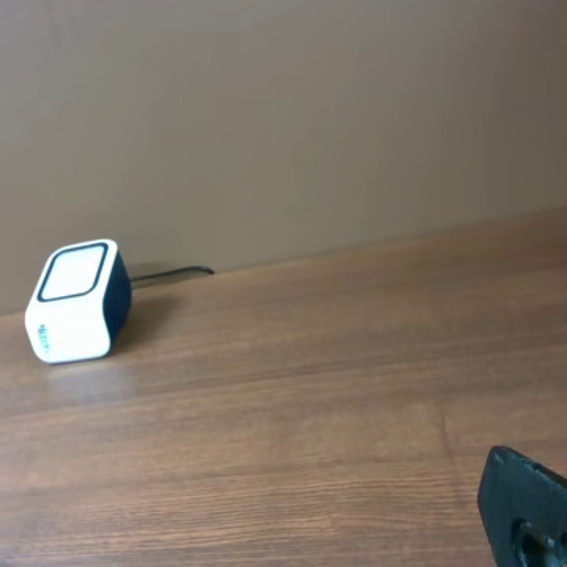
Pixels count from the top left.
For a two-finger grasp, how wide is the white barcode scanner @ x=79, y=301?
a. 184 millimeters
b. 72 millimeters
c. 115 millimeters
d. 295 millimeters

c. 115 millimeters

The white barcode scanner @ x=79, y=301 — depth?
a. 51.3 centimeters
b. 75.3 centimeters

a. 51.3 centimeters

